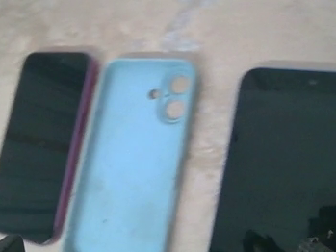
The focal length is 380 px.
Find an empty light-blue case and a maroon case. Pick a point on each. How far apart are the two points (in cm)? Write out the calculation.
Empty light-blue case: at (132, 169), depth ≈ 26.0 cm
Maroon case: at (77, 145), depth ≈ 27.9 cm
Gap across the image ≈ 4.5 cm
Depth gap = 27.9 - 26.0 = 1.9 cm
Distance = √(gap across the image² + depth gap²) = √(4.5² + 1.9²) = 4.9 cm
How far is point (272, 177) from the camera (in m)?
0.218
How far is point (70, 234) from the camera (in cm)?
26.6
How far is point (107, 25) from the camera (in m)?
0.304
